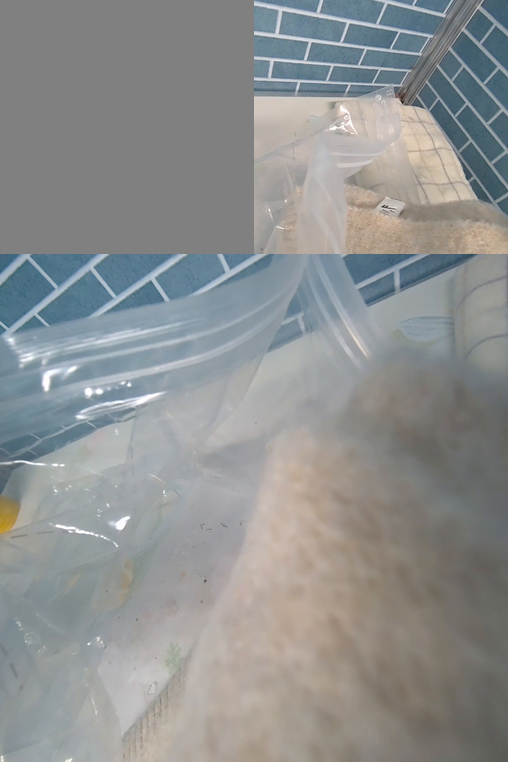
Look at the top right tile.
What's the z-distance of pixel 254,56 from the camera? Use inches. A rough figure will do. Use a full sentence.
The camera sees pixel 254,56 at a depth of 16 in.
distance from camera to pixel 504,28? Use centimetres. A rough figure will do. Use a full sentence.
From where the picture was taken, pixel 504,28 is about 51 cm away.
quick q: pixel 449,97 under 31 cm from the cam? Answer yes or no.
No
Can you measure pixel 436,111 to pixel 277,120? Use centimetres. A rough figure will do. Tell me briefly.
Straight-line distance, pixel 436,111 to pixel 277,120: 37 cm.
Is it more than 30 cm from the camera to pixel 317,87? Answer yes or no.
Yes
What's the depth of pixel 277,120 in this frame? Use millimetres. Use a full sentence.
The z-distance from the camera to pixel 277,120 is 400 mm.
